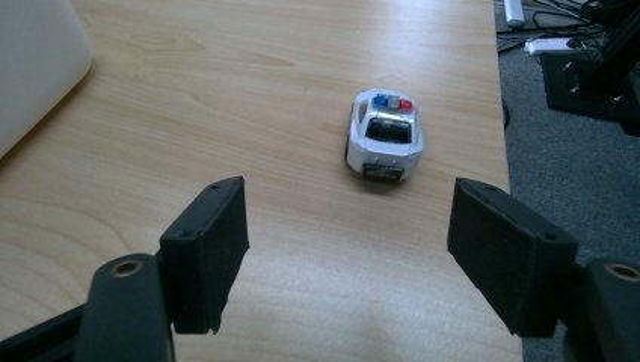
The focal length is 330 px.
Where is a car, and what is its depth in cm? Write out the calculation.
Position in the image: (384, 136)
Endpoints: (379, 179), (393, 91)
Apparent span = √((393 - 379)² + (179 - 91)²) = 89 px
Real span ≈ 4.7 cm
Depth = focal length · real span / apparent span = 330 · 4.7 / 89 = 17.4 cm
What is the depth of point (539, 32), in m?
1.370
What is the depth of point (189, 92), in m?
0.225
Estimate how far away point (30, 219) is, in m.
0.170
